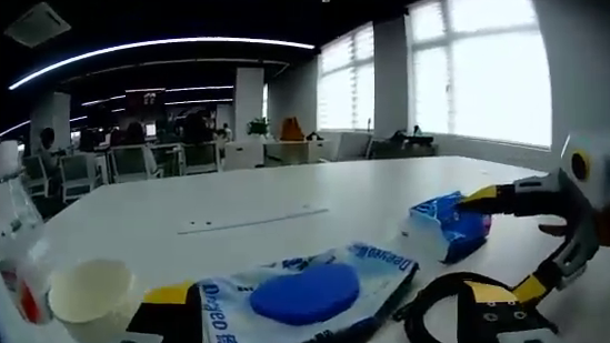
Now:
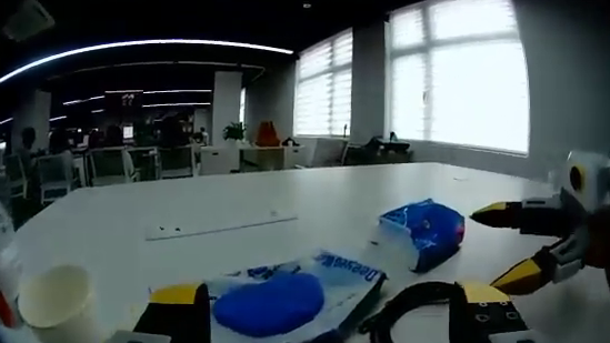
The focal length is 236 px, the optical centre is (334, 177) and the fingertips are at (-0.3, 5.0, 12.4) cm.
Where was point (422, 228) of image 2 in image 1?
[451, 220]
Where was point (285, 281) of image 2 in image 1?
[320, 271]
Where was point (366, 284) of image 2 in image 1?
[400, 274]
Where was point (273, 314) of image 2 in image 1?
[311, 303]
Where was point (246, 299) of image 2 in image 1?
[282, 289]
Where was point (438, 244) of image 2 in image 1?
[467, 236]
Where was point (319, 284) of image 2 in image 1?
[354, 274]
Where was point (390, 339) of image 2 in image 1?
[423, 326]
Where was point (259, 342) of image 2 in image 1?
[298, 330]
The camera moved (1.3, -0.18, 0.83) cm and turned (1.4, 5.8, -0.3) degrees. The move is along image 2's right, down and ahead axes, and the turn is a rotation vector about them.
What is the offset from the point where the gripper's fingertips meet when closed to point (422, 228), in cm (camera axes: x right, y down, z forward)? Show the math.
Match in image 1: (451, 220)
Lens distortion: too large to triangulate
Estimated depth ≈ 30.7 cm
Right of the camera ≈ 12.2 cm
Down from the camera ≈ 7.1 cm
Offset = (right, down, depth) − fingertips = (12.2, 7.1, 30.7) − (-0.3, 5.0, 12.4) = (12.5, 2.1, 18.3) cm
Between the fingers? no
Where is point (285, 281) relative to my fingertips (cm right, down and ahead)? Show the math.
Match in image 1: (320, 271)
Lens distortion: too large to triangulate
Estimated depth ≈ 22.6 cm
Right of the camera ≈ -5.2 cm
Down from the camera ≈ 10.9 cm
Offset = (right, down, depth) − fingertips = (-5.2, 10.9, 22.6) − (-0.3, 5.0, 12.4) = (-4.9, 5.9, 10.2) cm
Between the fingers? no
